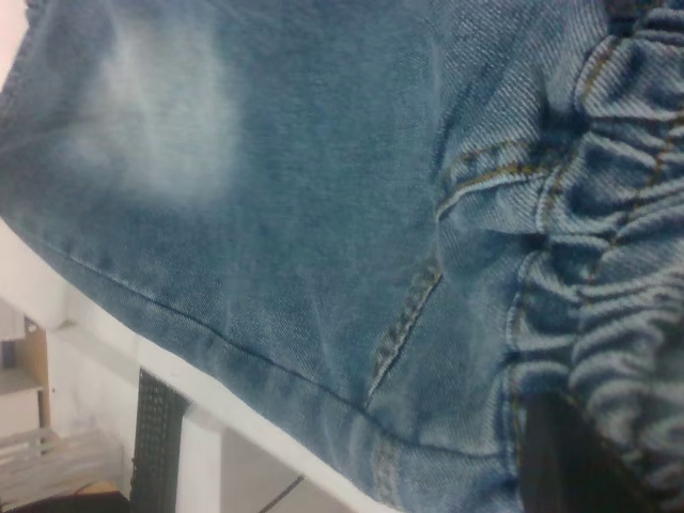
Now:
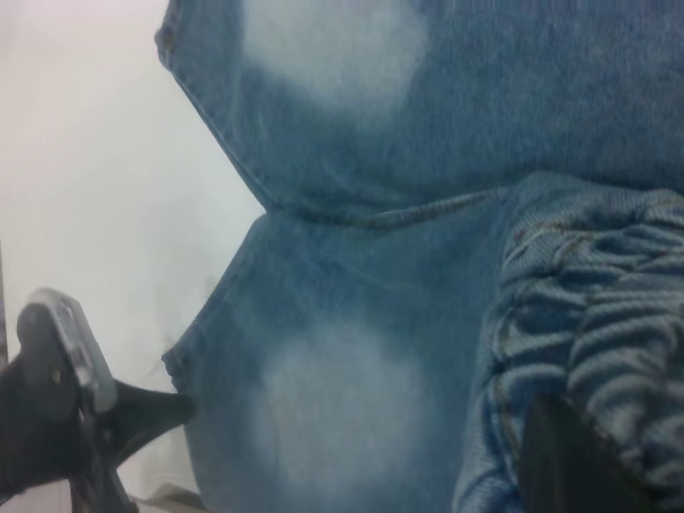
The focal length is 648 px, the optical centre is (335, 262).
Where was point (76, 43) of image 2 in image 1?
out of view
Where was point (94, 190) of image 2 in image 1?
out of view
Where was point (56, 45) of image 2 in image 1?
out of view
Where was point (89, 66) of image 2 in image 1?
out of view
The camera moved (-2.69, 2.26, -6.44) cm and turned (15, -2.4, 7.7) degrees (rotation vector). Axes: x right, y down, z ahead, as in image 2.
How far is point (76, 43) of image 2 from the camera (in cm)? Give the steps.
Same point in image 1: out of view, so can't triangulate
Depth: about 67.6 cm
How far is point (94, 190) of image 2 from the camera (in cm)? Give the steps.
Same point in image 1: out of view, so can't triangulate
Depth: about 66.3 cm
